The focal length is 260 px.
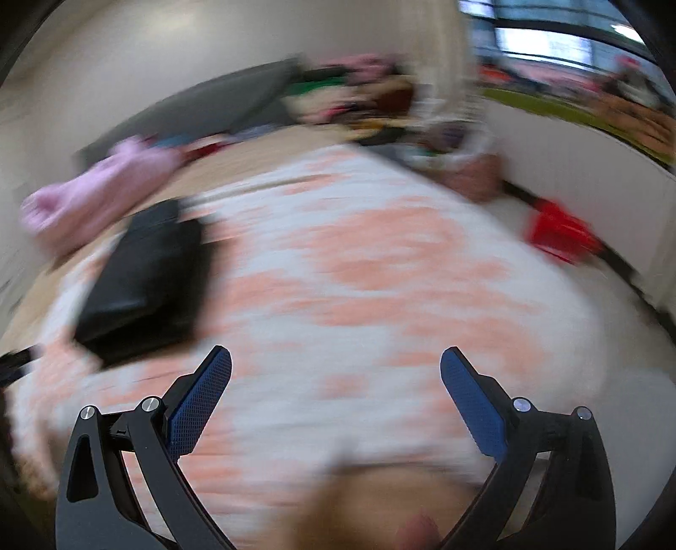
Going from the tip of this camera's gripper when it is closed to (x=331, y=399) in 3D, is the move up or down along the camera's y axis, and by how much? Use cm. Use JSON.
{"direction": "down", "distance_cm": 5.7}

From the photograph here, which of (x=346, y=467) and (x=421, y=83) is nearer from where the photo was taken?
(x=346, y=467)

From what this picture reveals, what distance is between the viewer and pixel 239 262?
1.155ft

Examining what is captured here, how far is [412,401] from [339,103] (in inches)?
66.24

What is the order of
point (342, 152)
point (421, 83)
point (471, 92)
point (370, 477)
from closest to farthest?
point (370, 477) < point (342, 152) < point (471, 92) < point (421, 83)

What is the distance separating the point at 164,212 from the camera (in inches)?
16.66

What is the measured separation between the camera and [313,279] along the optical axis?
290mm

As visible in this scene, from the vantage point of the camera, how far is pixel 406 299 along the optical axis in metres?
0.25

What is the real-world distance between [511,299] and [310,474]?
24.1 cm

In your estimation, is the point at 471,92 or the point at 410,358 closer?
the point at 410,358

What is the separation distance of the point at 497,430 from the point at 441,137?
153.8 cm

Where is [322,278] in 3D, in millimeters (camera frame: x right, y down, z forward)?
(-16, 0, 289)

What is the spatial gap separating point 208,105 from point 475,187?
199.0cm

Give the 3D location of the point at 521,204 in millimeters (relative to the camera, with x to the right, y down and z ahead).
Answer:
(1184, -473, 1300)

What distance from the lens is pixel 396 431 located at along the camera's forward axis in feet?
0.51

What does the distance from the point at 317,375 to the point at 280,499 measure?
0.11m

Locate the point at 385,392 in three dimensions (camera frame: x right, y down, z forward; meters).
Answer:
(0.038, 0.087, 0.182)

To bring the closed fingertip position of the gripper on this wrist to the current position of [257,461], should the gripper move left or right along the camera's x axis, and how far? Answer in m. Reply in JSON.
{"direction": "left", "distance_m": 0.059}

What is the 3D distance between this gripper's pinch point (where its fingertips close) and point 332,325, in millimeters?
111

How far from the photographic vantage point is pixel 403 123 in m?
1.43

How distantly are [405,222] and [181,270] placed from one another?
1.054 feet

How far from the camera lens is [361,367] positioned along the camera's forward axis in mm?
202

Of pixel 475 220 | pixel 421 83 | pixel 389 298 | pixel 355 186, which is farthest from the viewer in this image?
pixel 421 83

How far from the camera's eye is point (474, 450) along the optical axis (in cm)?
13.1

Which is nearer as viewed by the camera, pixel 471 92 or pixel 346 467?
pixel 346 467

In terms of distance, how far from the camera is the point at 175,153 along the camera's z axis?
1222mm

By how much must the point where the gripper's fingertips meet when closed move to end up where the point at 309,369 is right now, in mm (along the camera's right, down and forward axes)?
(-23, 40, 78)
